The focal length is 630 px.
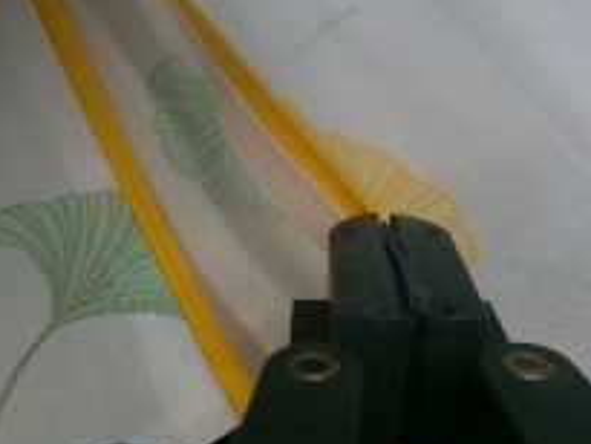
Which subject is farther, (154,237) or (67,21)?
(67,21)

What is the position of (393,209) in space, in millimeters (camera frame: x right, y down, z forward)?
(20, -3, 128)

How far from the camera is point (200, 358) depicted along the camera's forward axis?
11.9cm

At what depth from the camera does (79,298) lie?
12.6 centimetres

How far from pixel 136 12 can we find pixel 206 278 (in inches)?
2.80

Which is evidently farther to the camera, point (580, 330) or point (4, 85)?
point (4, 85)

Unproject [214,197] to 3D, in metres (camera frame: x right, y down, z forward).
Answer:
(-0.017, -0.005, 0.133)

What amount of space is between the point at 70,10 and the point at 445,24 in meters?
0.091

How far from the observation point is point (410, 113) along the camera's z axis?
5.40 inches

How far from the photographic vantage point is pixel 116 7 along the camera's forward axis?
15.5 centimetres

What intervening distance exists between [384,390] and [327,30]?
9.6cm

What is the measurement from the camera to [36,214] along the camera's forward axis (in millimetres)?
135

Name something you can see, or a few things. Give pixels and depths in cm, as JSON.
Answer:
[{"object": "yellow hem", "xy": [136, 203], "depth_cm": 13.4}]

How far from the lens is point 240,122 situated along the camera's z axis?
140 millimetres

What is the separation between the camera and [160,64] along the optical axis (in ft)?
0.484

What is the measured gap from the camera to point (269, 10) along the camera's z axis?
151 mm

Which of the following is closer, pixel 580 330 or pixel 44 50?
pixel 580 330
